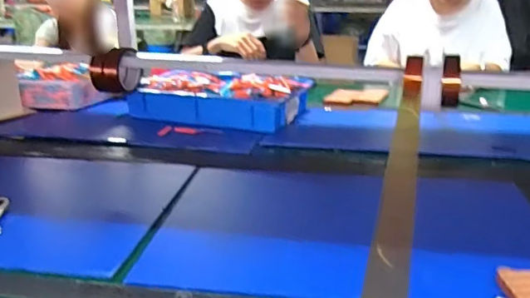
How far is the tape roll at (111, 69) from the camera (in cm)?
109.5
